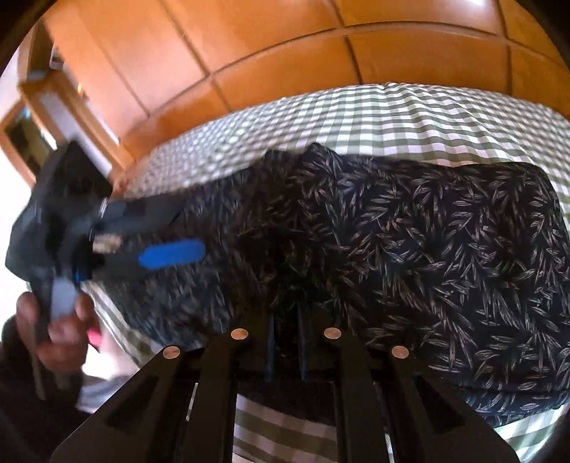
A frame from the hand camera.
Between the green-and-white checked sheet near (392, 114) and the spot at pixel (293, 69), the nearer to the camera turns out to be the green-and-white checked sheet near (392, 114).
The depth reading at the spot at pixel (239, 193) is 256 millimetres.
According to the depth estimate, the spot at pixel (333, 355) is 67 millimetres from the camera.
